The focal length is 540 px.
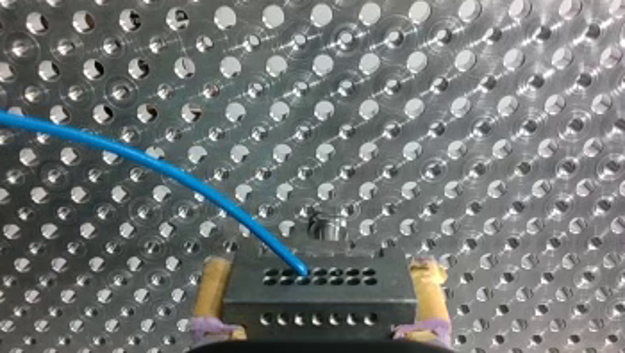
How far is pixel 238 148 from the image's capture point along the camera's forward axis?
0.830ft

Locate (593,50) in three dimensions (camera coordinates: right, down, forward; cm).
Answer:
(11.8, -5.3, 22.9)

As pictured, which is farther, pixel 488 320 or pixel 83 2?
pixel 488 320

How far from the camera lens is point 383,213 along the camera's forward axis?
0.862ft

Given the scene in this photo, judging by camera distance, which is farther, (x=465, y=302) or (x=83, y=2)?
(x=465, y=302)

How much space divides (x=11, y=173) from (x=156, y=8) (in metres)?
0.110

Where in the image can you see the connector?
[309, 309]

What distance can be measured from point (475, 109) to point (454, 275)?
0.289 ft

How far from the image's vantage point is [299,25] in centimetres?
22.7

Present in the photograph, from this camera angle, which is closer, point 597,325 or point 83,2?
point 83,2

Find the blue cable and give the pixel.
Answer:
(129, 154)

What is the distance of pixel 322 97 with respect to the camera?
239mm

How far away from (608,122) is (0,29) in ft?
0.875

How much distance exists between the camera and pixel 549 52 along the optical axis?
230 millimetres

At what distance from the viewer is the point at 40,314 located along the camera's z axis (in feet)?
0.952

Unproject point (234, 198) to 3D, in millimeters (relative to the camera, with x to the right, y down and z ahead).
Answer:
(-38, 11, 260)

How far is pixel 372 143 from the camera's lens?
0.249m

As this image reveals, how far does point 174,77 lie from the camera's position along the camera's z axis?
0.779 ft

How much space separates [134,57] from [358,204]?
0.121 metres
